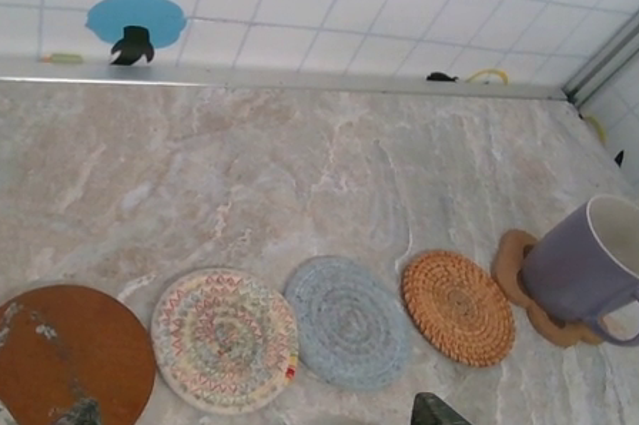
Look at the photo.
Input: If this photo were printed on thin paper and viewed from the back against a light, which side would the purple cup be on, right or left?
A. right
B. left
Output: B.
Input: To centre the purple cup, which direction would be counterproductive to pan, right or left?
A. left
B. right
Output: A.
